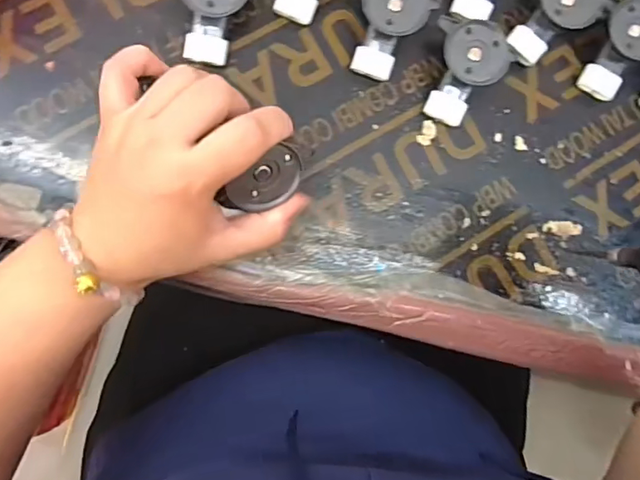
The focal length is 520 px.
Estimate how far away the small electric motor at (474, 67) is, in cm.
35.4
